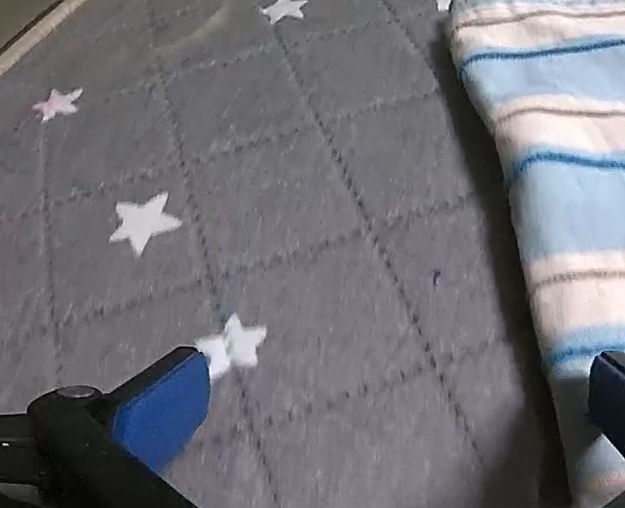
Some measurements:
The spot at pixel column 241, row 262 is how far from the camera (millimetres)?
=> In this image, the depth of the spot at pixel column 241, row 262 is roughly 215 millimetres.
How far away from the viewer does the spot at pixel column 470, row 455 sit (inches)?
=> In camera coordinates, the spot at pixel column 470, row 455 has a depth of 6.7 inches.
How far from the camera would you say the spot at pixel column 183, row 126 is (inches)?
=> The range from the camera to the spot at pixel column 183, row 126 is 10.1 inches.
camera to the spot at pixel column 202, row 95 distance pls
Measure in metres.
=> From the viewpoint of this photo, the spot at pixel column 202, row 95 is 0.268 metres away.
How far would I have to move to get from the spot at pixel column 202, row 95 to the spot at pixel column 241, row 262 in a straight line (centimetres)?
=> The spot at pixel column 202, row 95 and the spot at pixel column 241, row 262 sit about 8.8 centimetres from each other.
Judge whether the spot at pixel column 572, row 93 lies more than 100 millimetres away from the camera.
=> yes
